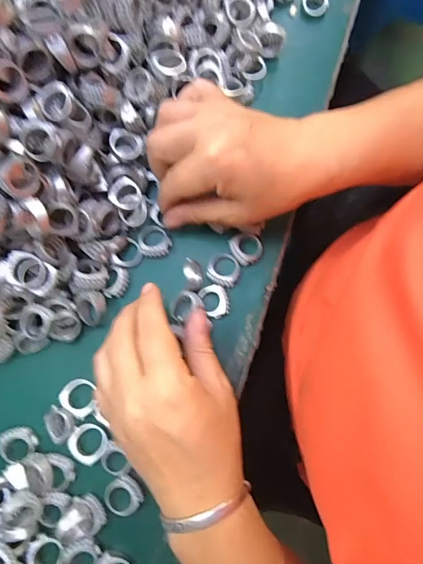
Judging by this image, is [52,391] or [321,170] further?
[52,391]

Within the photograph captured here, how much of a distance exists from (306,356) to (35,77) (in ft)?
0.882

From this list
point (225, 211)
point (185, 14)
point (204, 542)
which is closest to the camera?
point (204, 542)

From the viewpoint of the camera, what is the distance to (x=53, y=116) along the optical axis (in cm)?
26.4

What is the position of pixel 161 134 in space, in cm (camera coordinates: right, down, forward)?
(-3.3, -9.5, 26.0)

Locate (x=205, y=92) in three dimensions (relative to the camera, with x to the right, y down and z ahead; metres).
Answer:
(-0.004, -0.128, 0.271)

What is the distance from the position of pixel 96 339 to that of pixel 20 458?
94 millimetres

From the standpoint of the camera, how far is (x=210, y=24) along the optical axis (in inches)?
12.91

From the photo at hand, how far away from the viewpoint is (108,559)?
0.864 feet

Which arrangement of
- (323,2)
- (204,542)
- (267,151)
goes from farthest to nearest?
(323,2)
(267,151)
(204,542)

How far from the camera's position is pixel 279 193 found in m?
0.257

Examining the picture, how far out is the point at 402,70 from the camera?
115.4 cm

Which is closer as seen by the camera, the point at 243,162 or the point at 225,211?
the point at 243,162

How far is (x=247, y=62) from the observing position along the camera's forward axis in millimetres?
322

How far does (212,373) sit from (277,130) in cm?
16.0

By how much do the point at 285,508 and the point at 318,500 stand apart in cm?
24.8

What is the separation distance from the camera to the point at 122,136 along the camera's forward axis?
0.973ft

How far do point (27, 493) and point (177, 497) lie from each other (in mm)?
107

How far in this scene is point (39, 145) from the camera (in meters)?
0.263

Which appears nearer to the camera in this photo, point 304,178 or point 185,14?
point 304,178

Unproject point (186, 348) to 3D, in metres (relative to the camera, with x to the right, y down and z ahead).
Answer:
(-0.016, 0.043, 0.257)

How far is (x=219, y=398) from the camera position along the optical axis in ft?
0.795

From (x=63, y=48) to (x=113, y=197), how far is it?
0.099 m
